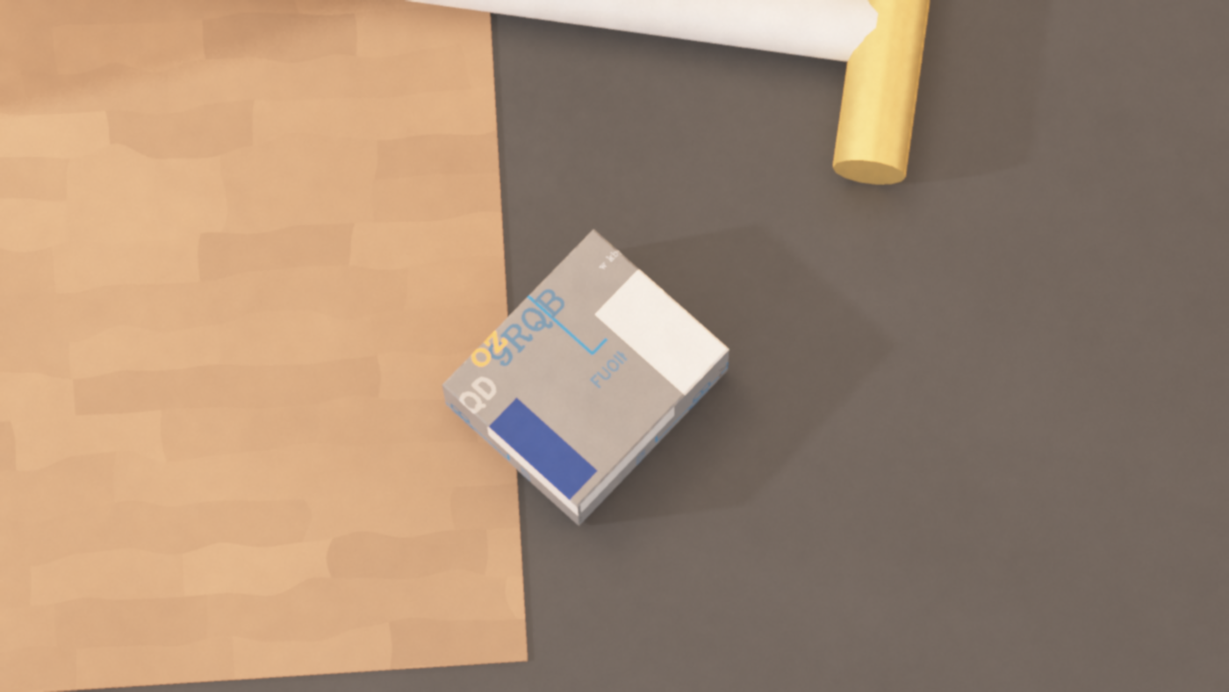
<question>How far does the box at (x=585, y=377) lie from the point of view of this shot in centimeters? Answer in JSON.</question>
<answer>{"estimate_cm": 143}</answer>
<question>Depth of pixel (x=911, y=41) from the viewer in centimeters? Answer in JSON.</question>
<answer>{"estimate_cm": 148}</answer>
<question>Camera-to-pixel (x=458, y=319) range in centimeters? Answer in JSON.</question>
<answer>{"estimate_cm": 147}</answer>
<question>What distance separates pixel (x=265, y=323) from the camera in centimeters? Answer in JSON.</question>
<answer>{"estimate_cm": 147}</answer>
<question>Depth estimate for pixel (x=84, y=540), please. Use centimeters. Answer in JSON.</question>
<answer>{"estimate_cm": 145}</answer>
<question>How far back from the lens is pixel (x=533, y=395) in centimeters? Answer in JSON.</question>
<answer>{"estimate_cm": 143}</answer>
